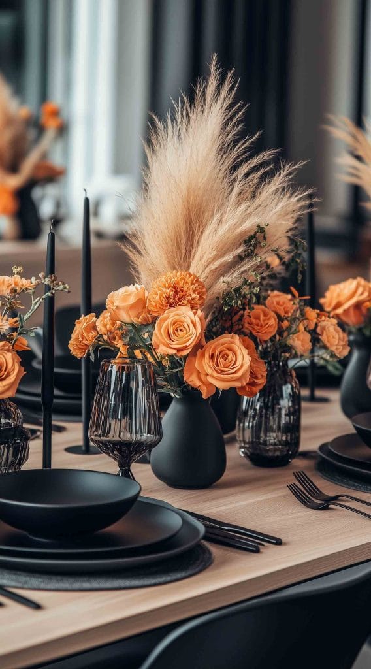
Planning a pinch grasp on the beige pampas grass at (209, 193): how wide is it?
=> 0.19 m
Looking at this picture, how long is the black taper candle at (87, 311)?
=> 0.32 m
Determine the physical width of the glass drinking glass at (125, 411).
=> 0.07 m
